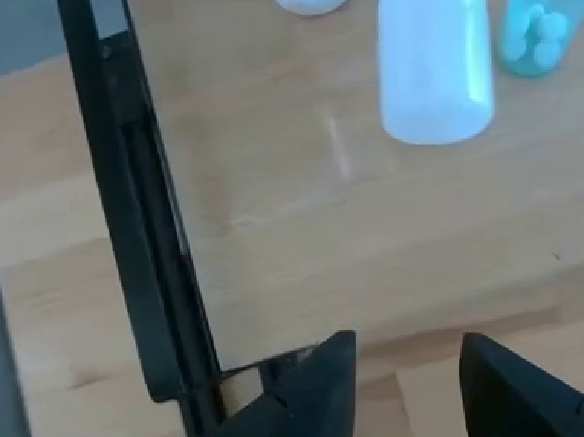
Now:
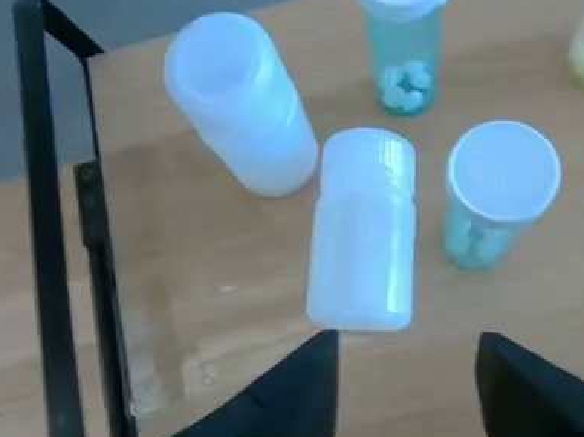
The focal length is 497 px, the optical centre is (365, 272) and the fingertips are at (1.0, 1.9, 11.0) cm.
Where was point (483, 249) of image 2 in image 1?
[541, 56]
